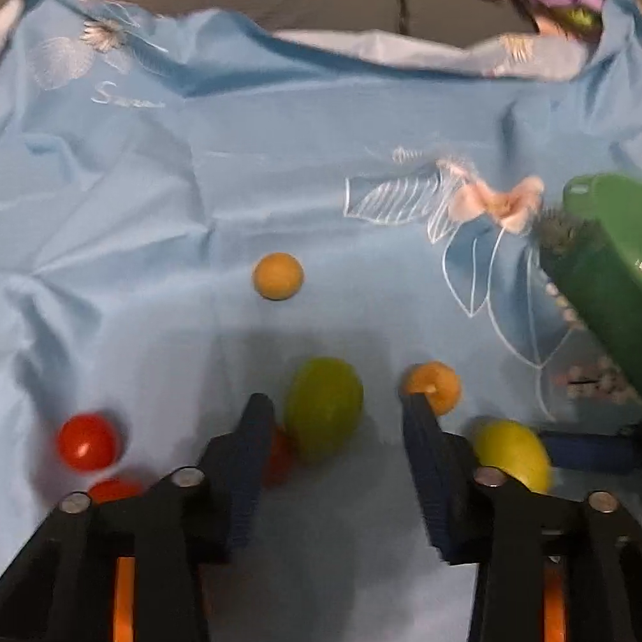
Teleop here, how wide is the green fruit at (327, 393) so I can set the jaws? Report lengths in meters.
About 0.032 meters.
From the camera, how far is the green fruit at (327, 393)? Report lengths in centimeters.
About 15.5 centimeters.
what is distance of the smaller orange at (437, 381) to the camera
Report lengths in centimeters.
About 17.2 centimeters.
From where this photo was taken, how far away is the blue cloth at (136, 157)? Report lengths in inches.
About 9.3 inches.
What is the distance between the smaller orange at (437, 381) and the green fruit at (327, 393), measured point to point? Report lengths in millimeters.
About 52 millimeters.
